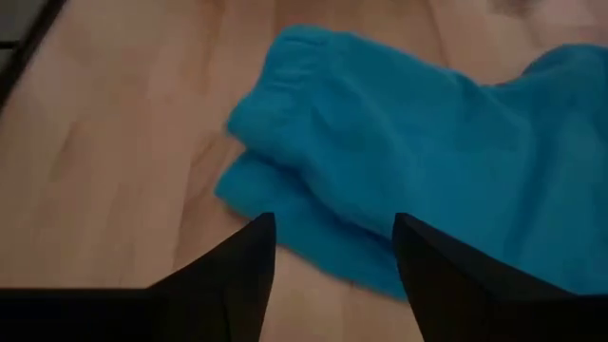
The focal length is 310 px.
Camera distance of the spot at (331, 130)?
18.1 cm.

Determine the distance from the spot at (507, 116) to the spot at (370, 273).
13.7 cm.

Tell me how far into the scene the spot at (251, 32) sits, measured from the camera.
26.3 cm.

